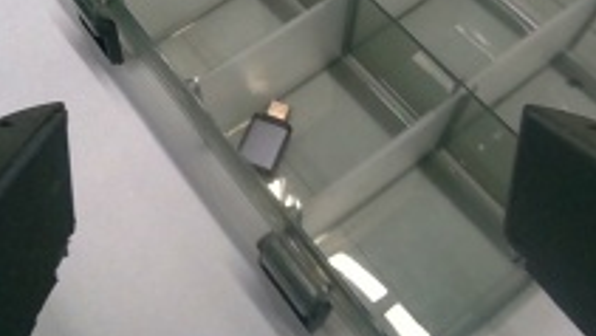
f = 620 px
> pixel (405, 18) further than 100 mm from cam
Yes.
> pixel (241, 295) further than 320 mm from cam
No.
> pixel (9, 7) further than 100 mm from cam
Yes.
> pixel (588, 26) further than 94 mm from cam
Yes.
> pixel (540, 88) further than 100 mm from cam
Yes.
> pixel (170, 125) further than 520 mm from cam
No.
